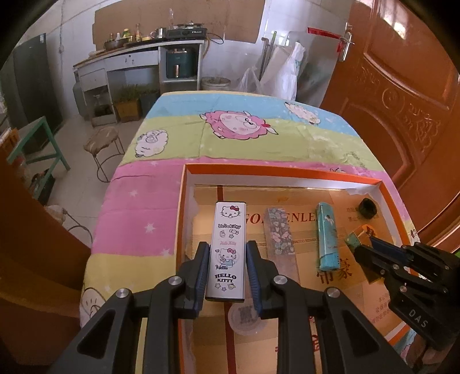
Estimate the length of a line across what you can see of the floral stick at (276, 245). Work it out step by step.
Real span ≈ 2.3 cm
Endpoints: (267, 247), (293, 242)
Span in pixels = √((293 - 267)² + (247 - 242)²) = 26 px
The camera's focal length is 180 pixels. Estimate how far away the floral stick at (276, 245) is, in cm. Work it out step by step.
Depth = focal length × real span / span in pixels = 180 × 2.3 / 26 = 15.9 cm
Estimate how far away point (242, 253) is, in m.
0.12
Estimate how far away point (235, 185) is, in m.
0.20
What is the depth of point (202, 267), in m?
0.09
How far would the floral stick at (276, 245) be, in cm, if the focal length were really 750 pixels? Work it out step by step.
Depth = focal length × real span / span in pixels = 750 × 2.3 / 26 = 66.3 cm
